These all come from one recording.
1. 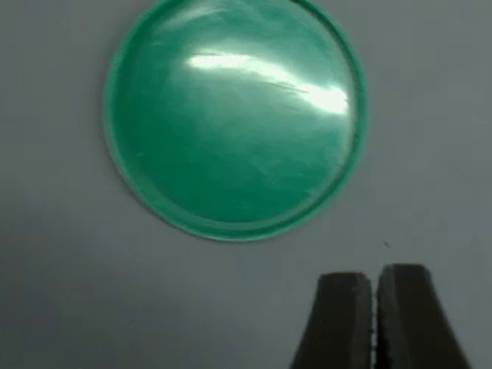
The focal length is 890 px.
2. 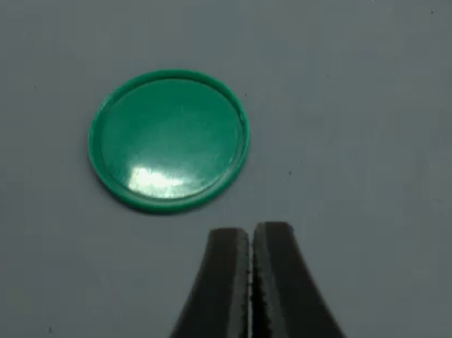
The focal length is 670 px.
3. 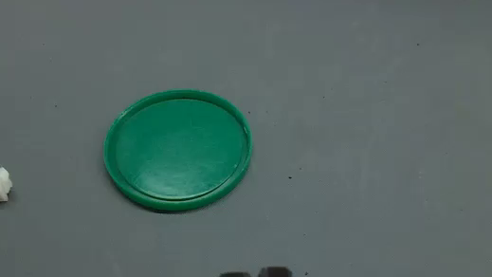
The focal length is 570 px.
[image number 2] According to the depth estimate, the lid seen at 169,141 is 36 centimetres from the camera.
